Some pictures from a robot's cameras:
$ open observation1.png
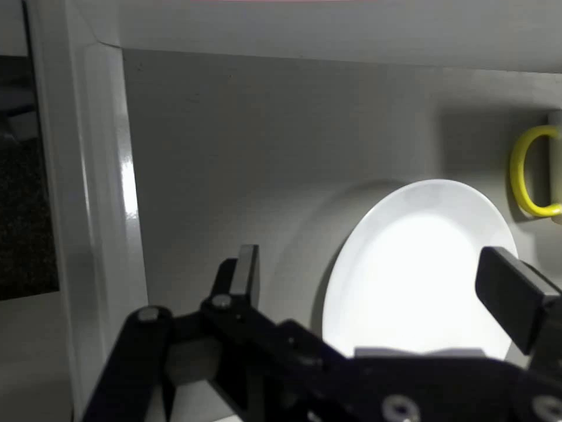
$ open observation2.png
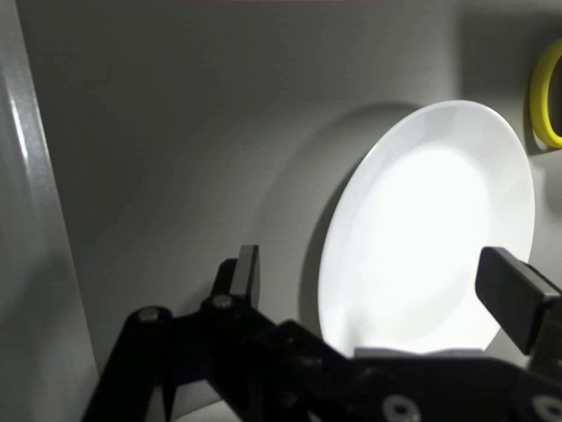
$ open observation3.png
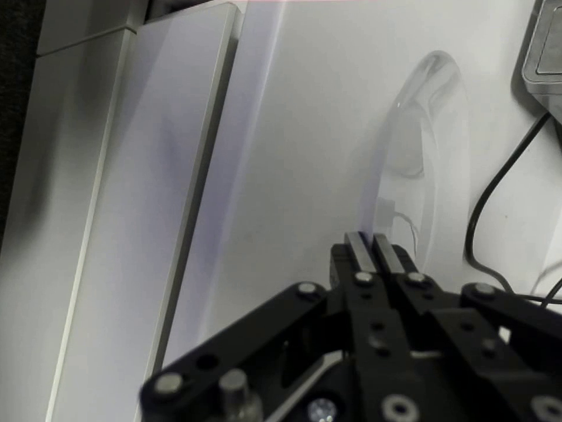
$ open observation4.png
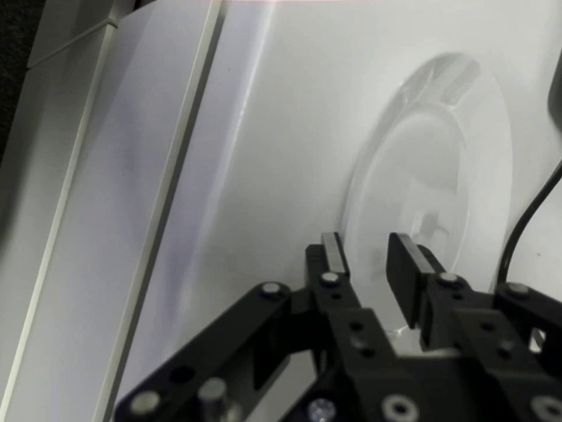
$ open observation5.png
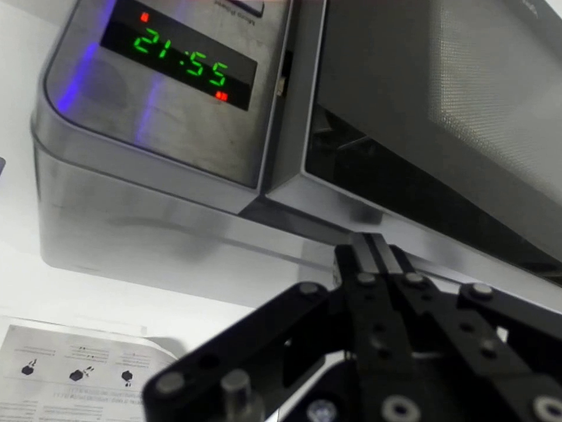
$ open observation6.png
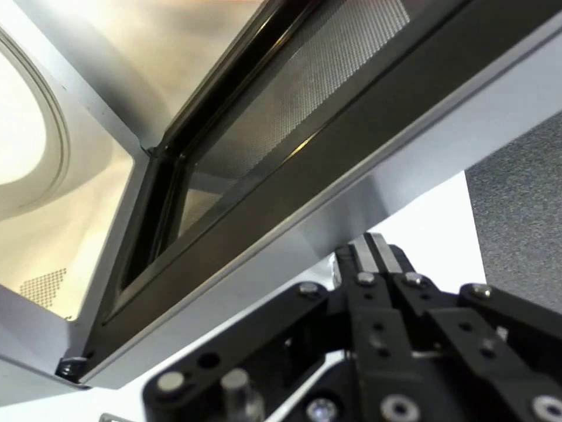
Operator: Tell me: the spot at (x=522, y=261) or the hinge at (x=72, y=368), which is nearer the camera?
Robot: hinge at (x=72, y=368)
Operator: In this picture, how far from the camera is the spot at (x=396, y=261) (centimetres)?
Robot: 14.3
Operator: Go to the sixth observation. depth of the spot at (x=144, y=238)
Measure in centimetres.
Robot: 33.6
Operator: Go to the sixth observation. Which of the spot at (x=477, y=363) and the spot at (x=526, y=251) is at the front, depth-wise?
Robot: spot at (x=477, y=363)
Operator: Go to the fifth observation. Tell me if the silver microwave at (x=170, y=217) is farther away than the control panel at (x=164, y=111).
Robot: yep
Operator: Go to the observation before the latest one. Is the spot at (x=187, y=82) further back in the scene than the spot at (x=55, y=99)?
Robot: yep
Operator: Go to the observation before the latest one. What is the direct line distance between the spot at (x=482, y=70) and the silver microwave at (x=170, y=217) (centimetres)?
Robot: 18.9
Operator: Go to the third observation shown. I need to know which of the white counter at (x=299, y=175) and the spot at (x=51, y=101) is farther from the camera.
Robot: spot at (x=51, y=101)
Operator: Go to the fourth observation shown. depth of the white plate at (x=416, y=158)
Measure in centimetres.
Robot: 22.7
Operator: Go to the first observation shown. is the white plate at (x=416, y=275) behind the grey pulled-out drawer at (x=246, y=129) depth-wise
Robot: yep
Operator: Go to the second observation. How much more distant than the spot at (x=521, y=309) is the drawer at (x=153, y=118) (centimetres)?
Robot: 3.5
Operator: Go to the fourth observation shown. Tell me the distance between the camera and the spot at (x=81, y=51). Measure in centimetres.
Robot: 40.8
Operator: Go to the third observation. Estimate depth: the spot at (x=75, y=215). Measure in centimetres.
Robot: 45.4
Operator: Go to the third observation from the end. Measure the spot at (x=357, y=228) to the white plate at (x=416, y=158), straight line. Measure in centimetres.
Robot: 5.8
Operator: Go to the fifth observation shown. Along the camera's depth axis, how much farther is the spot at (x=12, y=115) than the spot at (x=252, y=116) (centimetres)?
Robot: 24.3
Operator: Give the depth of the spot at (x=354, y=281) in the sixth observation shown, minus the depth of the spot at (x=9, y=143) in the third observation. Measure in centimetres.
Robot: -78.5
